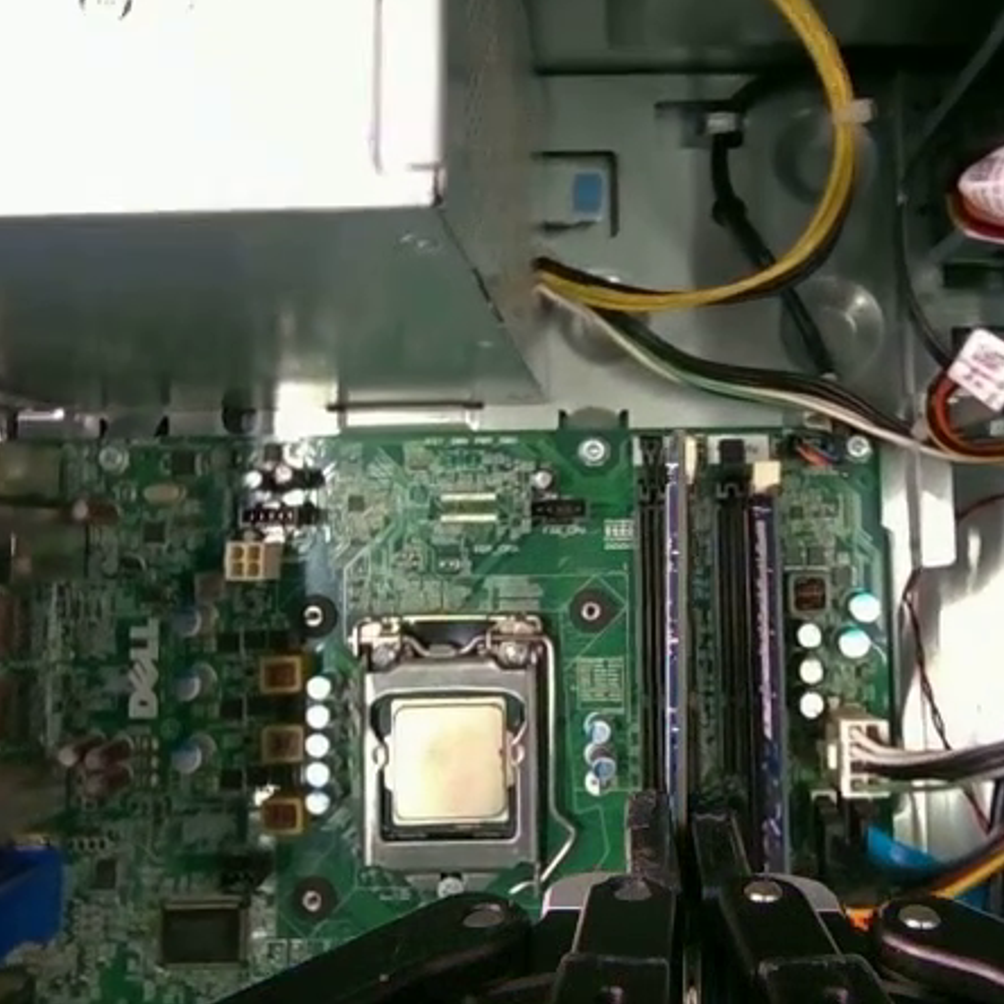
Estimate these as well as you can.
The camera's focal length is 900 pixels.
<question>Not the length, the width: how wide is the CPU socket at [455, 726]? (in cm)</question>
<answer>About 4.8 centimetres</answer>
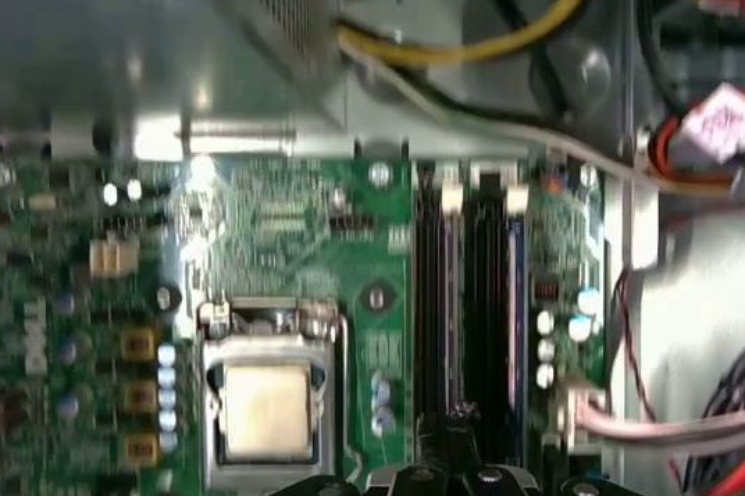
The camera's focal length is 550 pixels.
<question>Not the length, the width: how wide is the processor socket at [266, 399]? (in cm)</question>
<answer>About 3.1 centimetres</answer>
